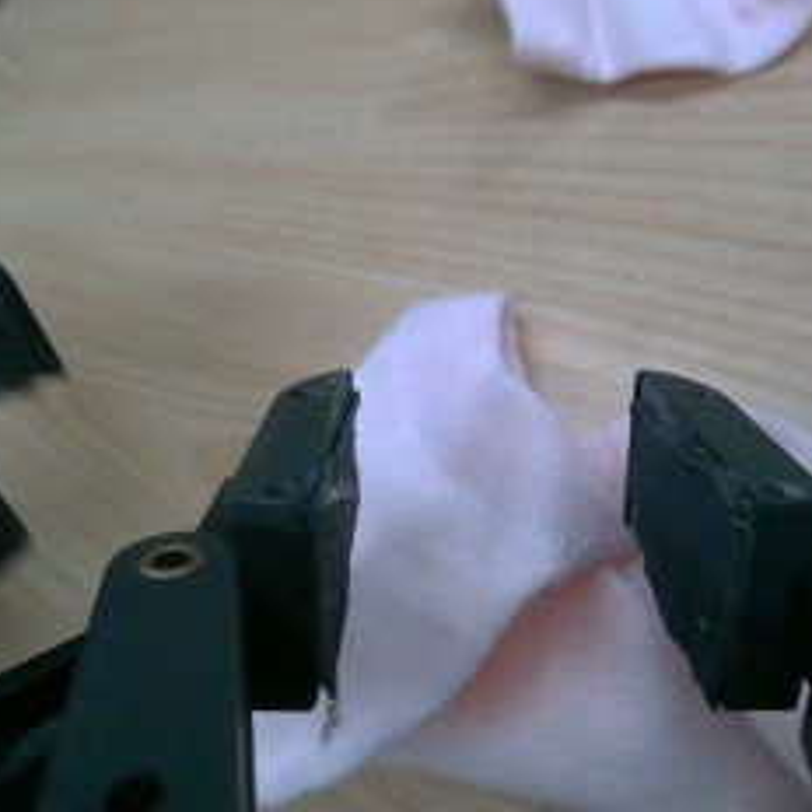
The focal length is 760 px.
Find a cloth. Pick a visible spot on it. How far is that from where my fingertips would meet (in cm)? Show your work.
Where the fingertips would meet: pixel (492, 435), depth ≈ 11.2 cm
Cloth: pixel (607, 26), depth ≈ 16.4 cm
Forward = object depth − fingertip depth = 16.4 − 11.2 = 5.2 cm
Right of the fingertips ≈ 2.9 cm
Down from the fingertips ≈ -8.5 cm
Straight-line distance = √(forward² + right² + down²) = √(5.2² + 2.9² + (-8.5)²) = 10.4 cm
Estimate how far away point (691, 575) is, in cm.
8.1
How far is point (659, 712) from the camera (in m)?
0.102
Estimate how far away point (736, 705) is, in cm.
7.5
